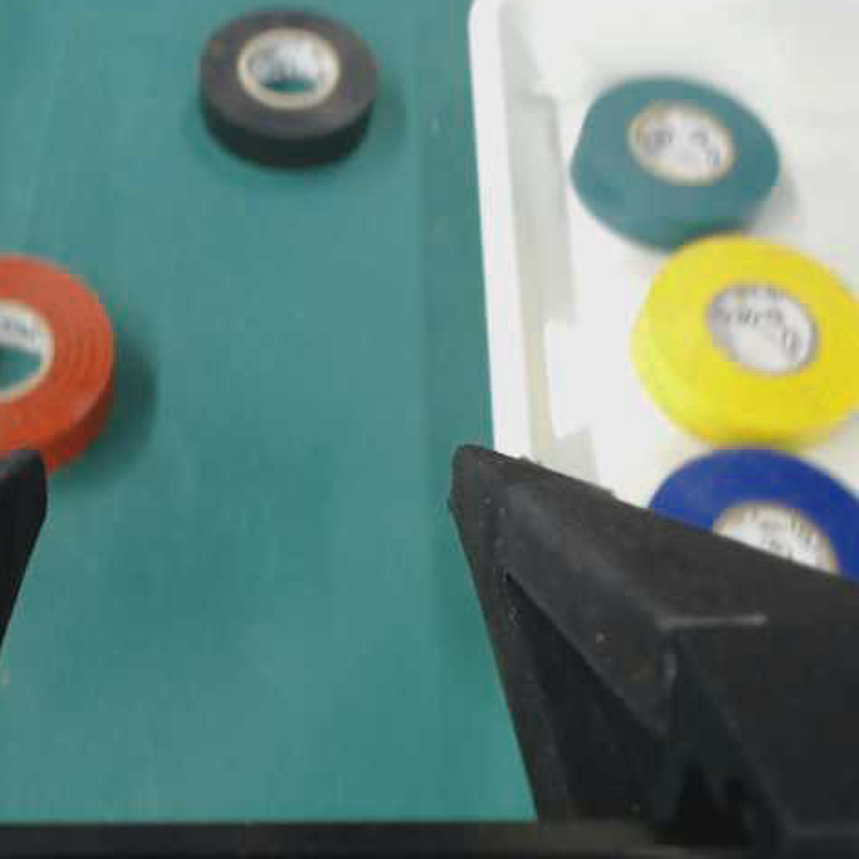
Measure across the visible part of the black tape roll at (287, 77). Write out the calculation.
Real size ≈ 6.3 cm
Opposite edges: (201, 86), (377, 86)
Size in the image = 377 - 201 = 176 px
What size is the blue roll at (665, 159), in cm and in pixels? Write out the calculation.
Real size ≈ 6.5 cm
Opposite edges: (586, 120), (756, 205)
Size in the image = √((756 - 586)² + (205 - 120)²) = 190 px
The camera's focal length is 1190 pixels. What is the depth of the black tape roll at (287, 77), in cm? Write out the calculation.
Distance from the camera = focal length · real size / size in the image = 1190 · 6.3 / 176 = 42.6 cm
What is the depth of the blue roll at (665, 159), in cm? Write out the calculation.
Distance from the camera = focal length · real size / size in the image = 1190 · 6.5 / 190 = 40.7 cm
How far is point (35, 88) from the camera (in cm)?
44.1
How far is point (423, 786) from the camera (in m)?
0.319
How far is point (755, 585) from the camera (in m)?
0.096
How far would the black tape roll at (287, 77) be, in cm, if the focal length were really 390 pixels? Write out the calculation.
Distance from the camera = focal length · real size / size in the image = 390 · 6.3 / 176 = 14.0 cm
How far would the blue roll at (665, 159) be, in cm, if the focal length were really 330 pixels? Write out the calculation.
Distance from the camera = focal length · real size / size in the image = 330 · 6.5 / 190 = 11.3 cm
